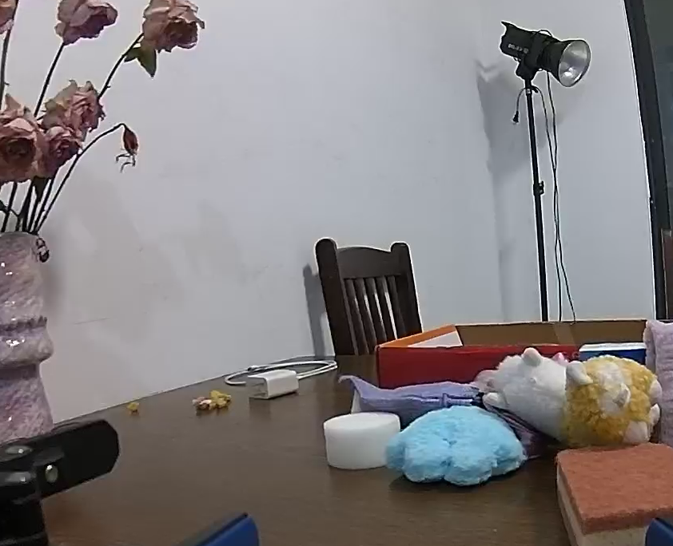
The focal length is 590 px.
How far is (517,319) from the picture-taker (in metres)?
2.237

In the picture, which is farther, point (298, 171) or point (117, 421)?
point (298, 171)

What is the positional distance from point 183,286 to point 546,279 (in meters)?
1.550

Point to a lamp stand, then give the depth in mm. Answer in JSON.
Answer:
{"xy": [537, 155], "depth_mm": 2116}

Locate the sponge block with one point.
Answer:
(641, 506)

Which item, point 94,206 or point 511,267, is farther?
point 511,267

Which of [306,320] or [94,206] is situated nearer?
[94,206]

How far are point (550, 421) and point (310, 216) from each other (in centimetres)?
97.2

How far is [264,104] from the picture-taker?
118.0 cm

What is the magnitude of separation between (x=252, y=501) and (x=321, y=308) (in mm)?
927

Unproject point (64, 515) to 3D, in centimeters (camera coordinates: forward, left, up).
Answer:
(37.4, 20.6, -16.2)

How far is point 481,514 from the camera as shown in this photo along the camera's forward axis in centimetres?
30.7

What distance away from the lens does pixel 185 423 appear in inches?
25.61

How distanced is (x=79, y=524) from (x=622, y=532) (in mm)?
337

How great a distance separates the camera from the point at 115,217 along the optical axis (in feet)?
2.857

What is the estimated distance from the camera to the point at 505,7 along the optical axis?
224.4 centimetres

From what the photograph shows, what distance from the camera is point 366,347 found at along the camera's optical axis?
4.316 feet

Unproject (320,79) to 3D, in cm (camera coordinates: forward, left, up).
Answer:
(134.6, 5.2, 45.5)

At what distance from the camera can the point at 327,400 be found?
0.707 metres
